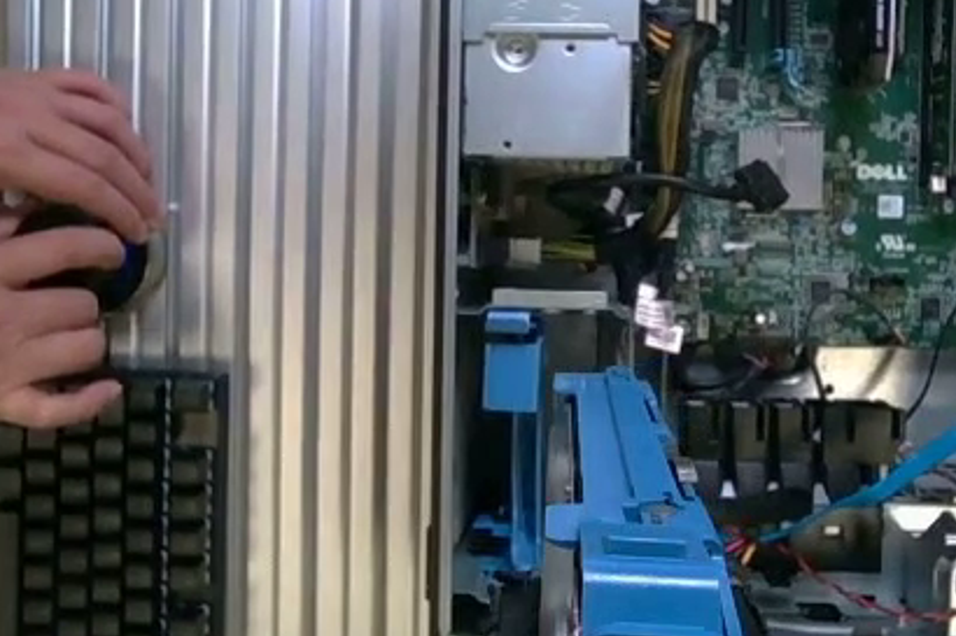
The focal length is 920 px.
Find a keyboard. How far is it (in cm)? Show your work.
Position in the image: (106, 581)
Opposite edges: (16, 588), (216, 593)
Size in pixels = √((216 − 16)² + (593 − 588)²) = 200 px
True size ≈ 10.8 cm
Depth = focal length × true size / size in pixels = 920 × 10.8 / 200 = 49.7 cm
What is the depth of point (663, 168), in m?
0.41
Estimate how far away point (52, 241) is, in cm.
43.6
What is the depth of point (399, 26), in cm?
51.9
